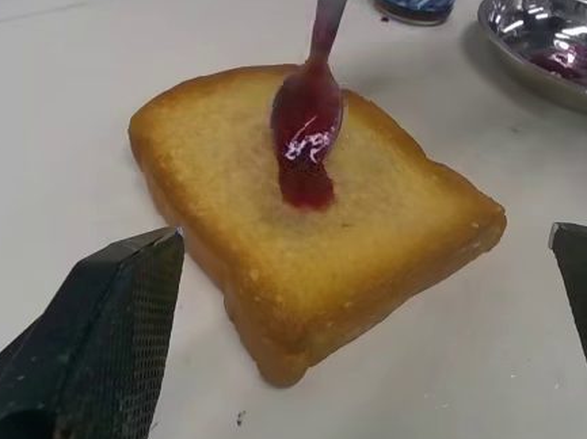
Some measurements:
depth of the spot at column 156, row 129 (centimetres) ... 21.5
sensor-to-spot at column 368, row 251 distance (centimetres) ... 18.4
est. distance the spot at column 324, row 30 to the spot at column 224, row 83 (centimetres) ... 6.4
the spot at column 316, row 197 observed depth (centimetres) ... 19.7
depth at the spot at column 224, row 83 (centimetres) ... 24.5
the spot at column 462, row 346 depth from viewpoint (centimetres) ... 19.2
